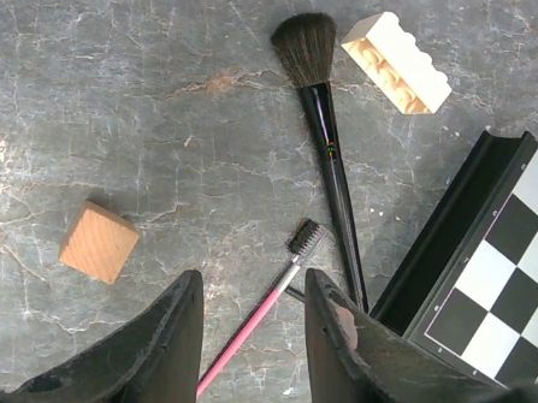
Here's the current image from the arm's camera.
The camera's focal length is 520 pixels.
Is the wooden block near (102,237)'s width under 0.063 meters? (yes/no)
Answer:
yes
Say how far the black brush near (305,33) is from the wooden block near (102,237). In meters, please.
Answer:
0.156 meters
